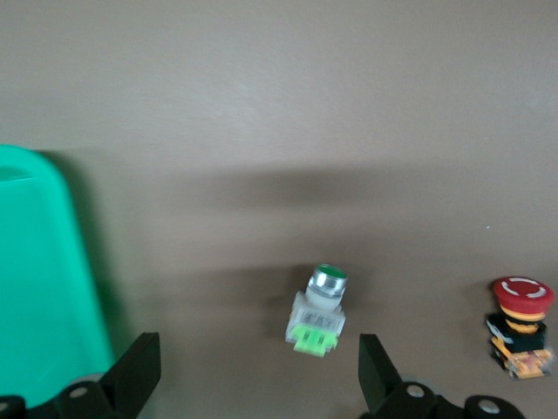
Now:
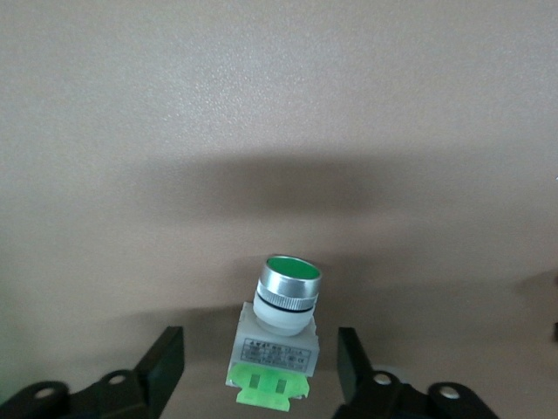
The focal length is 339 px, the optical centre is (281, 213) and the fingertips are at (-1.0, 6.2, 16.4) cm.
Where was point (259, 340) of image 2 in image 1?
[311, 313]
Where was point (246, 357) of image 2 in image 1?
[302, 323]
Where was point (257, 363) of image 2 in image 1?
[308, 326]
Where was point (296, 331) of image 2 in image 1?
[332, 308]
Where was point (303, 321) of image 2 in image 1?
[336, 303]
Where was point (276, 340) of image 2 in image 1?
[320, 313]
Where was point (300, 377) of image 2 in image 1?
[332, 336]
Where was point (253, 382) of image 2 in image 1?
[305, 337]
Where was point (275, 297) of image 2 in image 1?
[320, 289]
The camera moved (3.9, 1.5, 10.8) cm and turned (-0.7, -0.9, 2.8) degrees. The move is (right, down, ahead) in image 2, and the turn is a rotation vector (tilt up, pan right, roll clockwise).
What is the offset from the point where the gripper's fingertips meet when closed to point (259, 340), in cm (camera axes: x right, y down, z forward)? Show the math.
Match in image 1: (311, 313)
Lens distortion: small
With the camera's turn undone = (311, 313) rotated by (0.7, 0.9, -2.8) degrees = (321, 307)
Parallax in x = 321 − 259 = 62 px
Pixels from centre = 321 − 281 = 40 px
Depth = (focal length × move right − pixels from centre × move ahead) / parallax = (339 × 3.9 − 40 × 10.8) / 62 = (1322.1 − 432) / 62 = 890.1 / 62 = 14.4 cm
Right of the camera = (x − centre x) × depth / focal length = (259 − 281) × 14.4 / 339 = -0.9 cm
Down from the camera = (y − centre y) × depth / focal length = (340 − 213) × 14.4 / 339 = 5.4 cm
Offset = (right, down, depth) − fingertips = (-0.9, 5.4, 14.4) − (-1.0, 6.2, 16.4) = (0.1, -0.8, -2.0) cm
Between the fingers? maybe
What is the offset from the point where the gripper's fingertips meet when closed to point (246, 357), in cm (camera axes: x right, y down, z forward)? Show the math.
Match in image 1: (302, 323)
Lens distortion: small
With the camera's turn undone = (302, 323) rotated by (0.7, 0.9, -2.8) degrees = (312, 317)
Parallax in x = 312 − 246 = 66 px
Pixels from centre = 312 − 281 = 31 px
Depth = (focal length × move right − pixels from centre × move ahead) / parallax = (339 × 3.9 − 31 × 10.8) / 66 = (1322.1 − 334.8) / 66 = 987.3 / 66 = 15.0 cm
Right of the camera = (x − centre x) × depth / focal length = (246 − 281) × 15.0 / 339 = -1.5 cm
Down from the camera = (y − centre y) × depth / focal length = (357 − 213) × 15.0 / 339 = 6.4 cm
Offset = (right, down, depth) − fingertips = (-1.5, 6.4, 15.0) − (-1.0, 6.2, 16.4) = (-0.5, 0.2, -1.4) cm
Between the fingers? yes
